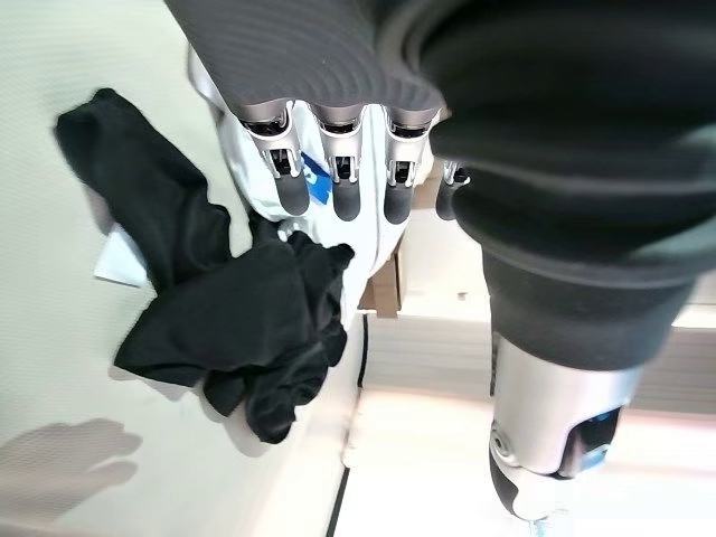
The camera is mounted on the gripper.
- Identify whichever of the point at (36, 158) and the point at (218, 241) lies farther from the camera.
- The point at (218, 241) lies farther out.
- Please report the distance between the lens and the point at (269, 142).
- Approximately 125mm.
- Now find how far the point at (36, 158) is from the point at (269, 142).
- It comes to 168mm.
